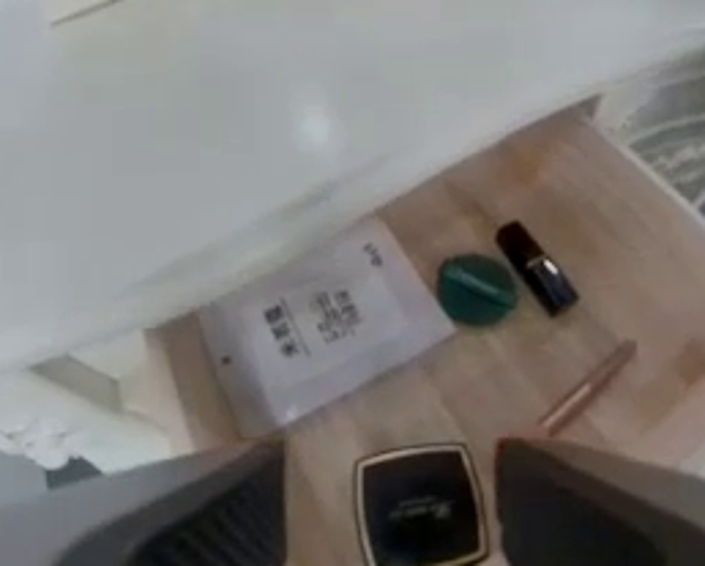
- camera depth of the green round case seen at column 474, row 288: 0.28 m.
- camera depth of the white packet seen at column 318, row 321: 0.29 m.
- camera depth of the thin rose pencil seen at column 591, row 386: 0.25 m.
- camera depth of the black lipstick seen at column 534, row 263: 0.28 m.
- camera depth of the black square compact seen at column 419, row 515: 0.22 m.
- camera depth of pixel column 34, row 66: 0.25 m.
